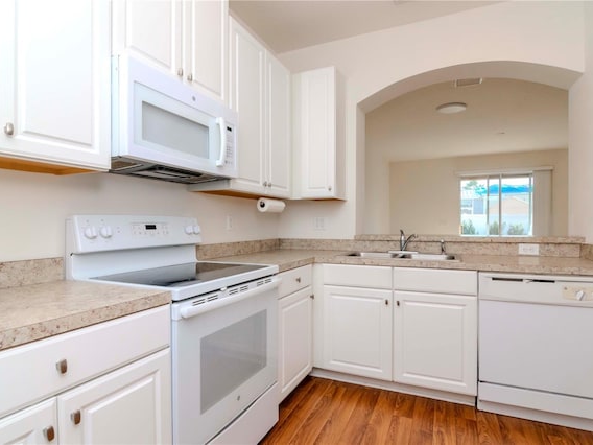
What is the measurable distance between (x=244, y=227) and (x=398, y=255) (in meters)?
1.18

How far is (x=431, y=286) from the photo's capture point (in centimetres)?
202

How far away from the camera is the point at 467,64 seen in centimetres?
241

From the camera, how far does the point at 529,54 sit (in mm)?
2254

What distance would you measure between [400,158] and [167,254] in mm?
6072

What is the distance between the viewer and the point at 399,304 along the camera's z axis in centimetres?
209

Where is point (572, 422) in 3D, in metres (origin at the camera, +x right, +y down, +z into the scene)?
(1.47, 1.06, 1.79)

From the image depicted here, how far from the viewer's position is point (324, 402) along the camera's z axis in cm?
205

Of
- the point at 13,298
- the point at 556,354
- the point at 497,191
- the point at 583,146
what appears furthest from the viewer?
the point at 497,191

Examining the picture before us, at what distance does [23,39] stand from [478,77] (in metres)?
2.88

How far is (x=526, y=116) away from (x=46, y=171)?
5128 millimetres

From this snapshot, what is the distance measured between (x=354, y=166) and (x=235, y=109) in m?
1.18

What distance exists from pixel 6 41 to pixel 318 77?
1931mm

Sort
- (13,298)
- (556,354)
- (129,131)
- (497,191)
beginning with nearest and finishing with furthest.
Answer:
1. (13,298)
2. (129,131)
3. (556,354)
4. (497,191)

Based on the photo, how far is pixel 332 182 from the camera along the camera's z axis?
8.22 ft

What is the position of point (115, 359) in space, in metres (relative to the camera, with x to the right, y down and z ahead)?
(-0.52, 0.39, 0.97)

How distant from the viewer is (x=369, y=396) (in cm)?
213

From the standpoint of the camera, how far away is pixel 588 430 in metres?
1.76

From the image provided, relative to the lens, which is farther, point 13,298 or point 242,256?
point 242,256

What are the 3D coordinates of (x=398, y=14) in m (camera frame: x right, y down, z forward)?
(0.73, -1.50, 2.43)

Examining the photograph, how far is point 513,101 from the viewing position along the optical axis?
3.86 meters

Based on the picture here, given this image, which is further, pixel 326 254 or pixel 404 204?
pixel 404 204

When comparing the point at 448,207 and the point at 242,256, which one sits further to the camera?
the point at 448,207
